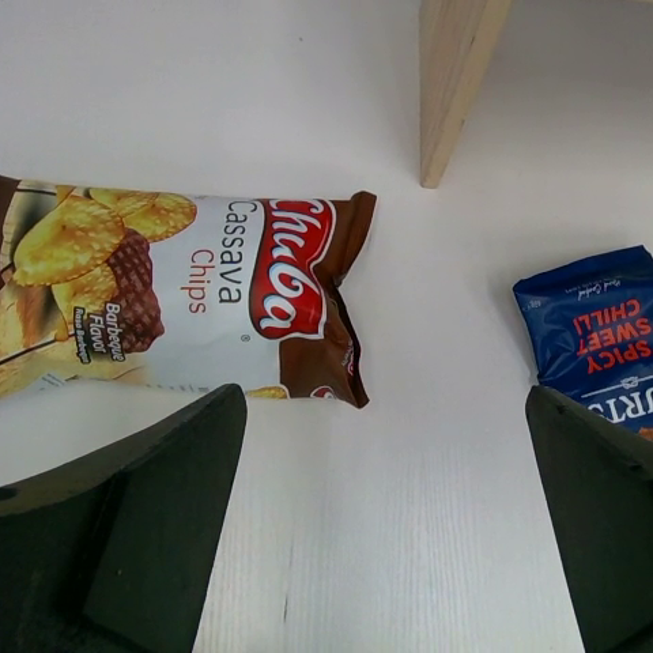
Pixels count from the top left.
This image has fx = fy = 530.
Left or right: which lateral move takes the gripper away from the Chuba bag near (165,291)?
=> right
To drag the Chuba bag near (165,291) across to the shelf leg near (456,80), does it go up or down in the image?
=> up
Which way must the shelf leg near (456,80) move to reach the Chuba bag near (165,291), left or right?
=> left
